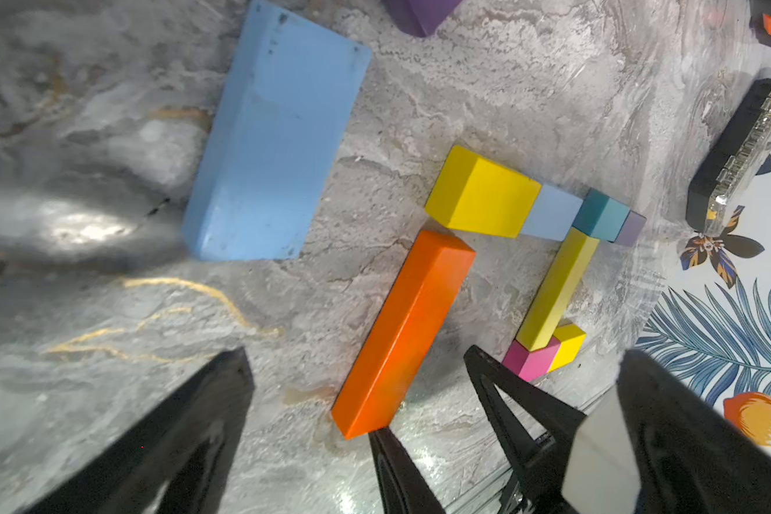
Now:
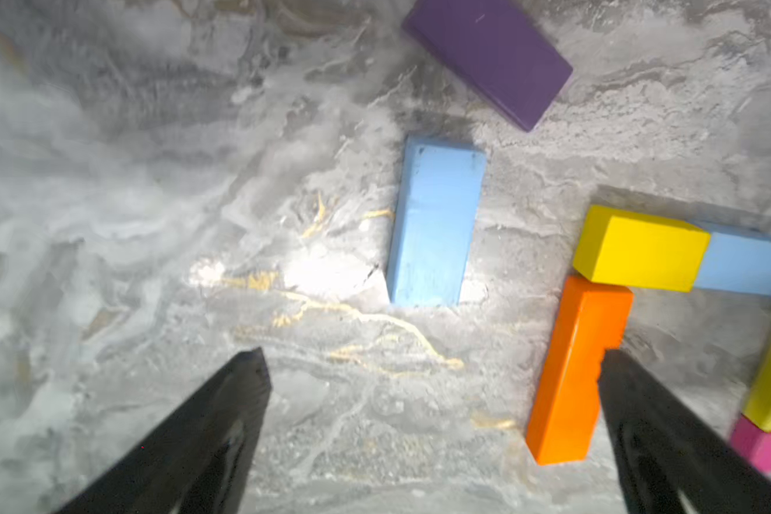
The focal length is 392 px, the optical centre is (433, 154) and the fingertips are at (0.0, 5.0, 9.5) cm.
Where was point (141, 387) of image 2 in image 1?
out of view
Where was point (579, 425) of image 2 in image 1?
[402, 379]
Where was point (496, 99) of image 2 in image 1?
out of view
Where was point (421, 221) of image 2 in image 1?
[265, 131]
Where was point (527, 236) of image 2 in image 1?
[386, 173]
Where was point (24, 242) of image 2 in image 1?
out of view
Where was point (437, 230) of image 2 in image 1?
[291, 149]
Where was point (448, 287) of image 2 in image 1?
[290, 233]
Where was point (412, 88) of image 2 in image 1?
out of view
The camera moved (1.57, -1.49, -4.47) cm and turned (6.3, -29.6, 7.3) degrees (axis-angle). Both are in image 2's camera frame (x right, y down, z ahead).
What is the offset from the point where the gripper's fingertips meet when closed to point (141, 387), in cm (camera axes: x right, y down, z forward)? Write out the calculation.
Match in image 1: out of view, so can't triangulate
Depth ≈ 14.4 cm
Right of the camera ≈ -10.7 cm
Down from the camera ≈ 8.1 cm
Offset = (right, down, depth) - fingertips = (-10.7, 8.1, 14.4) - (0.0, 5.0, 9.5) = (-10.7, 3.1, 4.9) cm
Between the fingers? no
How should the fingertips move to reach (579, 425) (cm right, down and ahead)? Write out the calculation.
Match in image 1: (402, 379)
Lens distortion: small
Without the rotation = (402, 379) rotated by (-6.3, 29.6, -7.3) degrees = (663, 463)
Parallax in x = 663 - 579 = 84 px
Pixels from centre = 663 - 433 = 230 px
Depth = (focal length * move right - pixels from centre * move ahead) / parallax = (392 * 1.57 - 230 * (-4.47)) / 84 = (615.44 - (-1028.1)) / 84 = 1643.54 / 84 = 19.6 cm
Right of the camera ≈ 7.3 cm
Down from the camera ≈ 12.8 cm
Offset = (right, down, depth) - fingertips = (7.3, 12.8, 19.6) - (0.0, 5.0, 9.5) = (7.3, 7.8, 10.1) cm
Between the fingers? no
